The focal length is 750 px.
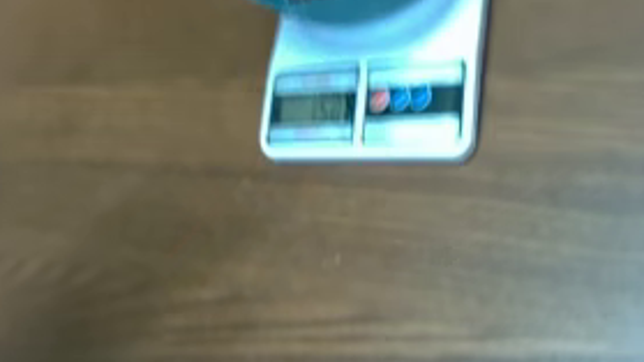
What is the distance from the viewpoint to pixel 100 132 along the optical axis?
633mm

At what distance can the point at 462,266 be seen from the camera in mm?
450

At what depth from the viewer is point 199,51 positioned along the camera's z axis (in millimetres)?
613

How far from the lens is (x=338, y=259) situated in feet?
1.60

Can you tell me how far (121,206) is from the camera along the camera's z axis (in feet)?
1.94

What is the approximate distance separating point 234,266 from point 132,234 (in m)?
0.10

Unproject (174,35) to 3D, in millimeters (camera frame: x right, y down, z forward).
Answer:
(-127, -125, 634)

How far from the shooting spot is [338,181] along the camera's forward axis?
1.672 feet

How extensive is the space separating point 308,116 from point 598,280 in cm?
21.5

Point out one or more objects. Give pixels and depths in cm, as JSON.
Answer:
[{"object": "scale", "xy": [368, 102], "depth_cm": 49.7}]

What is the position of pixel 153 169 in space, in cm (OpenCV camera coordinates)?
(-13.3, -1.0, 59.0)

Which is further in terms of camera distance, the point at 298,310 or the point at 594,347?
the point at 298,310

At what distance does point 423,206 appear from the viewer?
0.47m

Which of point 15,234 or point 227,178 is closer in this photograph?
point 227,178

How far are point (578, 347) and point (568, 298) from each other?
2.6cm

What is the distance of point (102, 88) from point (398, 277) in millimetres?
334

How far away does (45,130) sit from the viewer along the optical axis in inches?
26.30

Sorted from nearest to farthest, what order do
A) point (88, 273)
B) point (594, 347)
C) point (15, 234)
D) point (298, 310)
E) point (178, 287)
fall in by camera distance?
point (594, 347)
point (298, 310)
point (178, 287)
point (88, 273)
point (15, 234)
